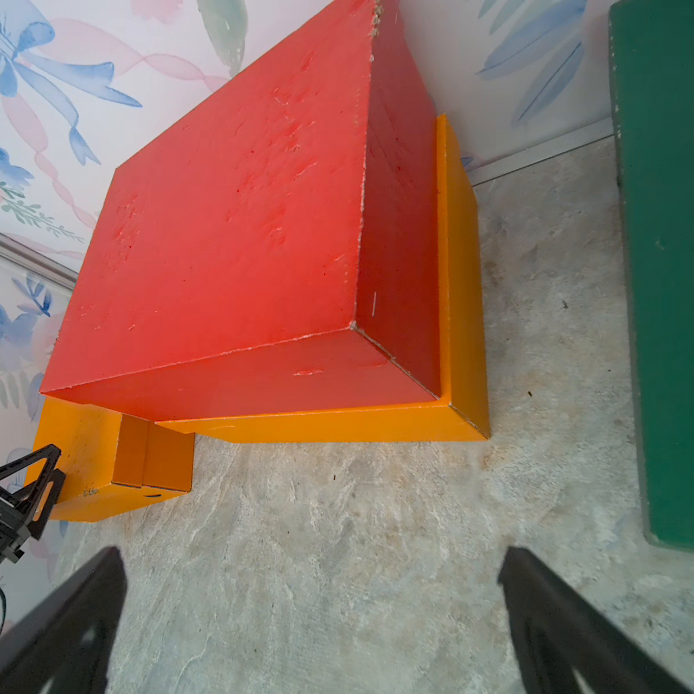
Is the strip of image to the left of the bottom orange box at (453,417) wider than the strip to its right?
yes
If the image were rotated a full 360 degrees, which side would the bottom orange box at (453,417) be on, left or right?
right
